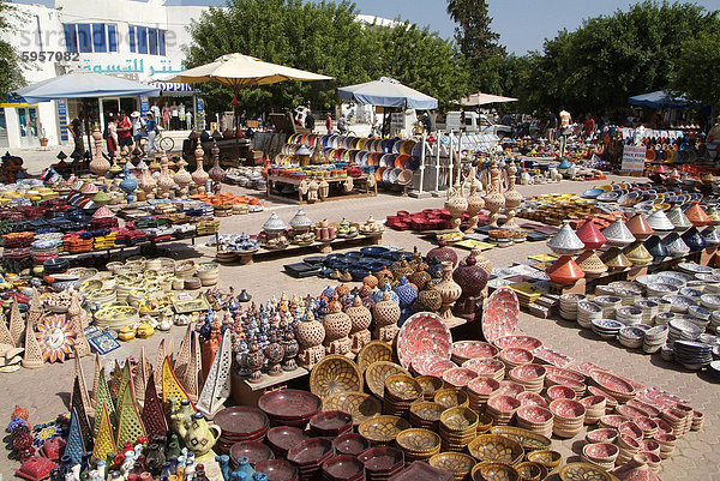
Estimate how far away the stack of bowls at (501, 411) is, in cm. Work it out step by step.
Edges: (486, 405), (520, 405)
True size ≈ 25.6 cm
Size in the image = 520 - 486 = 34 px
Focal length ≈ 590 px
Distance from the camera = focal length × true size / size in the image = 590 × 25.6 / 34 = 444.2 cm
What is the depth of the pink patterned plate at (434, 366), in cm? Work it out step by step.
Edges: (413, 362), (457, 367)
True size ≈ 38.4 cm
Size in the image = √((457 - 413)² + (367 - 362)²) = 44 px
Distance from the camera = focal length × true size / size in the image = 590 × 38.4 / 44 = 514.9 cm
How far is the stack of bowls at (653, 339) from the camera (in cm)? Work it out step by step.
Edges: (655, 326), (655, 353)
True size ≈ 27.4 cm
Size in the image = 353 - 326 = 27 px
Distance from the camera = focal length × true size / size in the image = 590 × 27.4 / 27 = 598.7 cm
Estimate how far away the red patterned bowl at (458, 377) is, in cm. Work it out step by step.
Edges: (443, 372), (472, 380)
True size ≈ 25.1 cm
Size in the image = √((472 - 443)² + (380 - 372)²) = 30 px
Distance from the camera = focal length × true size / size in the image = 590 × 25.1 / 30 = 493.6 cm
